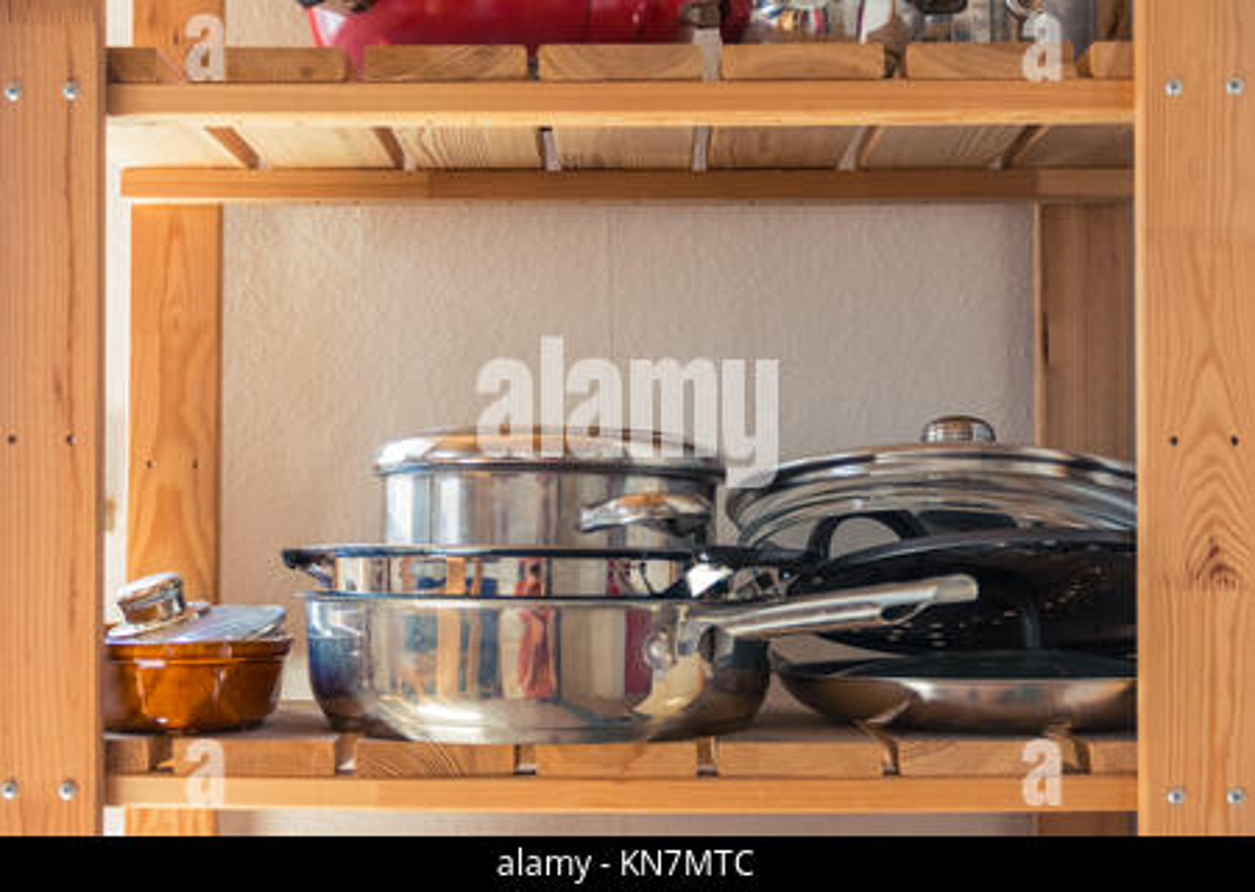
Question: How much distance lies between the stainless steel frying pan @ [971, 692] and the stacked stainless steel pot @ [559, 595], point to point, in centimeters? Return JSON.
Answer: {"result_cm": 22.9}

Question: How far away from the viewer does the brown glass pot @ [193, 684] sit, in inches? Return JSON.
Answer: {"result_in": 49.3}

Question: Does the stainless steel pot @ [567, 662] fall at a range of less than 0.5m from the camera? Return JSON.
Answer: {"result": false}

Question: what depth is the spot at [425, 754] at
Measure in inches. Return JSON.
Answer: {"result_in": 47.1}

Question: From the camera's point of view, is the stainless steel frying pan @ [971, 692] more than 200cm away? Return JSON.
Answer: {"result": false}

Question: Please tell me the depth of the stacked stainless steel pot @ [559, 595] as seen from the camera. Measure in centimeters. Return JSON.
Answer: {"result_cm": 118.1}

